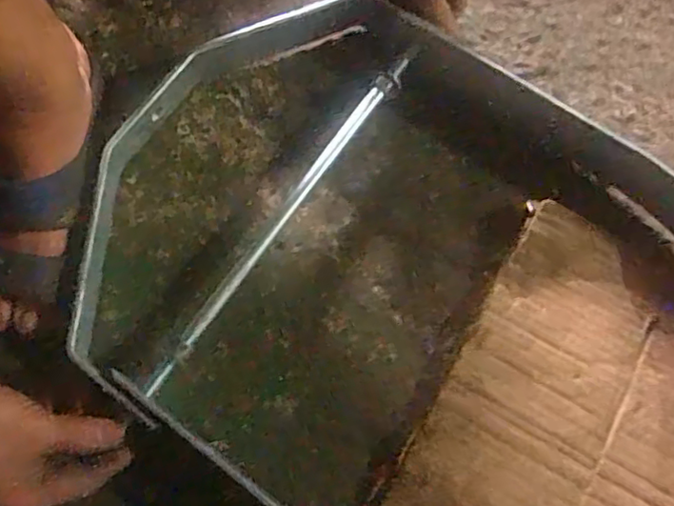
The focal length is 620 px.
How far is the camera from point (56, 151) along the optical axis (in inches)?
16.27

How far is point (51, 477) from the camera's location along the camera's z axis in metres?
0.378

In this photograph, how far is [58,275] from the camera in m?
0.433

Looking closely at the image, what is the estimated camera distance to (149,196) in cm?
49.4

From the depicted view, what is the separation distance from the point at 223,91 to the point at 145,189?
111 mm

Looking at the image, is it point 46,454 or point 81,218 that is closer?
point 46,454

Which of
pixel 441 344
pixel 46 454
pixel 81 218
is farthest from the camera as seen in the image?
pixel 441 344

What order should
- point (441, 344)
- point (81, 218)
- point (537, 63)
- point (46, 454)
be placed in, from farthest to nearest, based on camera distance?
point (537, 63)
point (441, 344)
point (81, 218)
point (46, 454)

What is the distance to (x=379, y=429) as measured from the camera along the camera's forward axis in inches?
18.55

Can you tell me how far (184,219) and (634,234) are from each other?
1.173ft

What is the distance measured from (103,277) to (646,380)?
0.418m

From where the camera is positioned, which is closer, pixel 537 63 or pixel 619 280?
pixel 619 280

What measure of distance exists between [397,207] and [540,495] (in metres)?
0.237

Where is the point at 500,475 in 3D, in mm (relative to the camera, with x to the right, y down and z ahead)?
(112, 159, 467)

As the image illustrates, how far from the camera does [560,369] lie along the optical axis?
0.492 metres

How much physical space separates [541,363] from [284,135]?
0.882ft

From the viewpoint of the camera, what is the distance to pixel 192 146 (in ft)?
1.673

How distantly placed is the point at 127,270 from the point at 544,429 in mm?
334

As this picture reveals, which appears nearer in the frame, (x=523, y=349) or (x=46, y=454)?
(x=46, y=454)

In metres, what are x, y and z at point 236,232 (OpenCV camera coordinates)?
(-0.084, -0.016, 0.494)

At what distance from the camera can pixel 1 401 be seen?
36.5 cm

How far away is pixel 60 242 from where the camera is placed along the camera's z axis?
430mm

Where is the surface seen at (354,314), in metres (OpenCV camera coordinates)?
(0.010, 0.048, 0.493)
